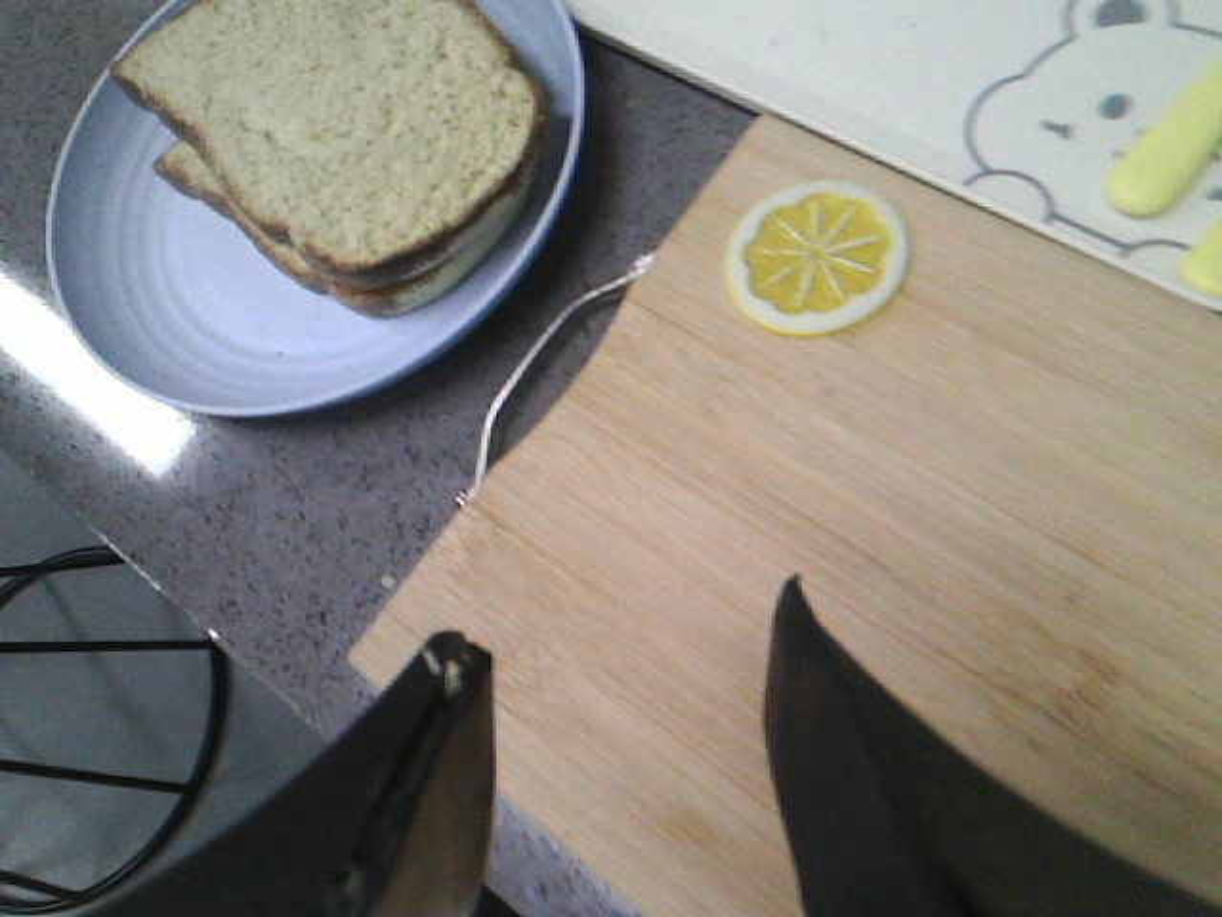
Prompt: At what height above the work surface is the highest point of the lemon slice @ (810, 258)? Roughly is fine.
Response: about 19 mm

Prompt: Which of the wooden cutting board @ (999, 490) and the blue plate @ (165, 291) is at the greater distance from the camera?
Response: the blue plate

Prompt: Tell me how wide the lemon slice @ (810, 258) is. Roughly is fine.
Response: about 59 mm

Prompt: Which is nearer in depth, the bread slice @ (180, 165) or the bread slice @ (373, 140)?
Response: the bread slice @ (373, 140)

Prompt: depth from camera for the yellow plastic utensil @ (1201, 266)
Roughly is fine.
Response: about 290 mm

